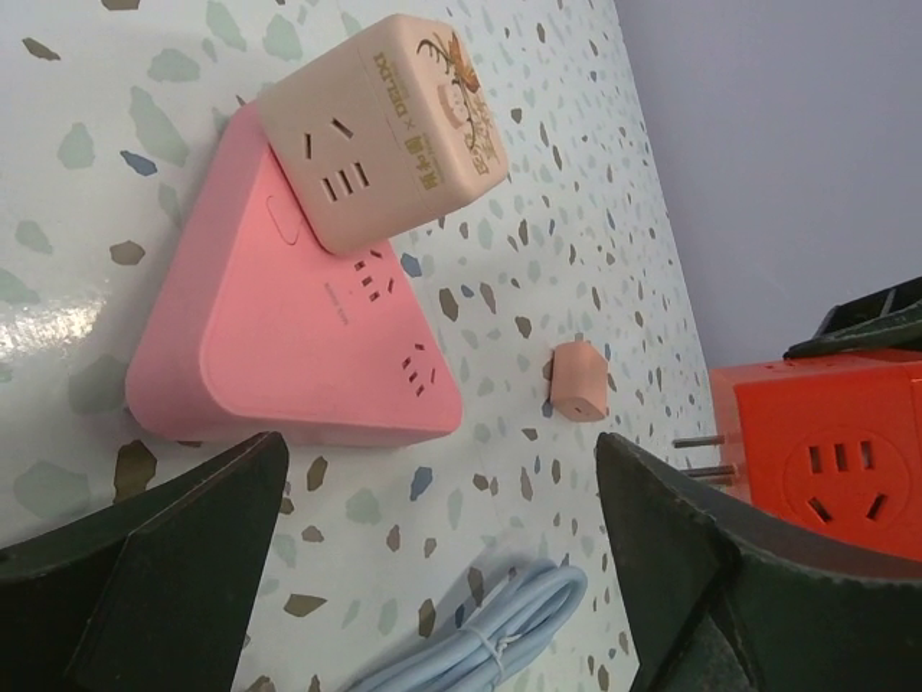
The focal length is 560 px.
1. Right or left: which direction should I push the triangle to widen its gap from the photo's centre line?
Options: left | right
left
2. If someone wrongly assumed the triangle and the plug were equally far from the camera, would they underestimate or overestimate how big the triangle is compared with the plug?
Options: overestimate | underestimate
overestimate
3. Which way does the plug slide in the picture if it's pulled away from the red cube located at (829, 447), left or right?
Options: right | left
left
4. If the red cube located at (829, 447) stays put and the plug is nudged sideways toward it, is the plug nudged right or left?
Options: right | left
right
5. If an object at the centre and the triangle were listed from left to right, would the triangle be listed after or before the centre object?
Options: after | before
before
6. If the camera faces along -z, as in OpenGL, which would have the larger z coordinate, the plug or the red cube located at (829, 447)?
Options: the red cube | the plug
the red cube
